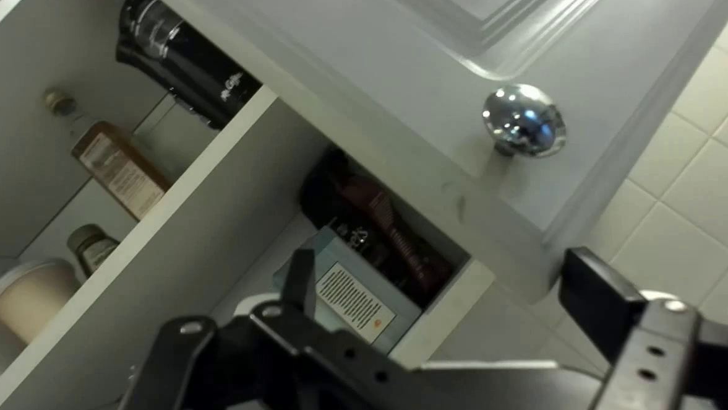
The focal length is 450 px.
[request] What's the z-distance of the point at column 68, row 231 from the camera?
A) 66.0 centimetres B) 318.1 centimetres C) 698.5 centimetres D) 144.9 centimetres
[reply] A)
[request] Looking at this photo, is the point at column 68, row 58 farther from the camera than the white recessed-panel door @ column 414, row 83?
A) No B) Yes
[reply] B)
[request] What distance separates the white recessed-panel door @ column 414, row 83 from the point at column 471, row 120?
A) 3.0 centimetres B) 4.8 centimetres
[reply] A)
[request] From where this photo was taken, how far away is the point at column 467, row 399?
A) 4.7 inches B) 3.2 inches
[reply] B)
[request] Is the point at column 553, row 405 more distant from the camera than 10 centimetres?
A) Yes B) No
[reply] B)
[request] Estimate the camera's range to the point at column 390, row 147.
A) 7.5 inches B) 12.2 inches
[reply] A)
